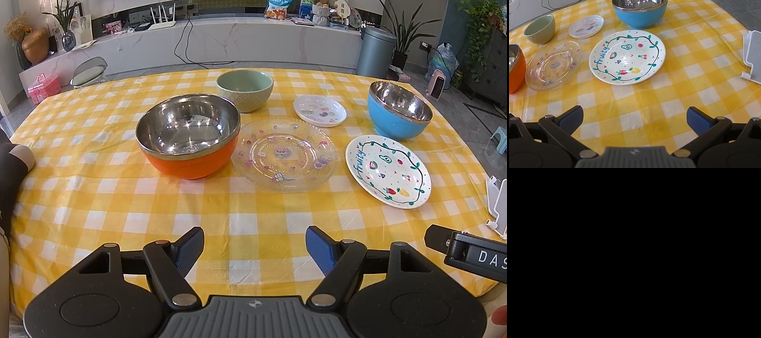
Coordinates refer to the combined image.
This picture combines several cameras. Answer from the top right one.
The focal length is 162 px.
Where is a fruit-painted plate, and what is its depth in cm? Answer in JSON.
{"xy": [628, 57], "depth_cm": 30.9}
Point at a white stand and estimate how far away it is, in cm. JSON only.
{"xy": [760, 58], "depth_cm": 22.9}
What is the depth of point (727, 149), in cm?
5.4
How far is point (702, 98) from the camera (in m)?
0.236
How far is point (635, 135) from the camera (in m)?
0.212
